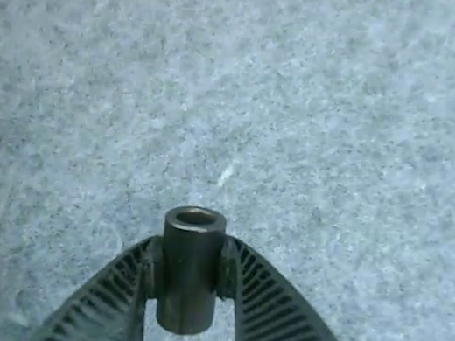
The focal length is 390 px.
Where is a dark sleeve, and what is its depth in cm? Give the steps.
Location: (186, 299)
Endpoints: (181, 334), (197, 206)
Size in pixels = √((197 - 181)² + (334 - 206)²) = 129 px
Actual size ≈ 3.9 cm
Depth = focal length × actual size / size in pixels = 390 × 3.9 / 129 = 11.8 cm
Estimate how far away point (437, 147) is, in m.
0.16
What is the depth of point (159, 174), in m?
0.17
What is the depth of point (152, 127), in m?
0.18
